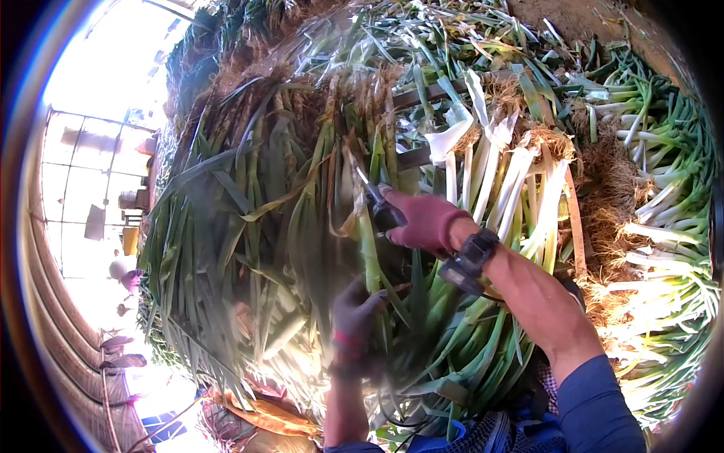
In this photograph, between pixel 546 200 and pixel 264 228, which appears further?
pixel 264 228

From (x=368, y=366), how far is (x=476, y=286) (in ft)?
0.688

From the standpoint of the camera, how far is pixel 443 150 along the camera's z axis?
42.8 centimetres

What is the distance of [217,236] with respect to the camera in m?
0.419

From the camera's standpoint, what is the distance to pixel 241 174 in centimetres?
45.0

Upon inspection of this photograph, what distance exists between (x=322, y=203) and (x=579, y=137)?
2.665 ft

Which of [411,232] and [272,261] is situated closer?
[411,232]

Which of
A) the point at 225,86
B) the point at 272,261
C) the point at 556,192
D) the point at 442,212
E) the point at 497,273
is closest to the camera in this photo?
the point at 497,273

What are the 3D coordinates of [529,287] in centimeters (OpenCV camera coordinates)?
(17.2, 6.6, 21.5)

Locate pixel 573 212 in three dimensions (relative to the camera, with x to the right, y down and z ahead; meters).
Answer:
(0.418, -0.036, 0.360)

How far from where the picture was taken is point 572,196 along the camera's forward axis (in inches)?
14.18

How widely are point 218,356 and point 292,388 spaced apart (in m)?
0.219

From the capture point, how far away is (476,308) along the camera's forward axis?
32.4 centimetres

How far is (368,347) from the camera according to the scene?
0.330 metres

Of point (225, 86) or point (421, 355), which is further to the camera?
point (225, 86)

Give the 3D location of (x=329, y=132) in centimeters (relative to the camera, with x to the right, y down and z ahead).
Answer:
(-11.7, -23.8, 52.3)

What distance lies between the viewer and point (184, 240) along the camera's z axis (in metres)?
0.384

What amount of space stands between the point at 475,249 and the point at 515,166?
0.815ft

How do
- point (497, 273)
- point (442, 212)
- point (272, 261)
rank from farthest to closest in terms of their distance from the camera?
point (272, 261) → point (442, 212) → point (497, 273)

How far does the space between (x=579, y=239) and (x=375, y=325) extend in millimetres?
451

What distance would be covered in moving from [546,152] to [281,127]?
1.983 feet

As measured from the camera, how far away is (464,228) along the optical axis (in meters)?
0.274

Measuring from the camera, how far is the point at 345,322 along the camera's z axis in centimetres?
32.9
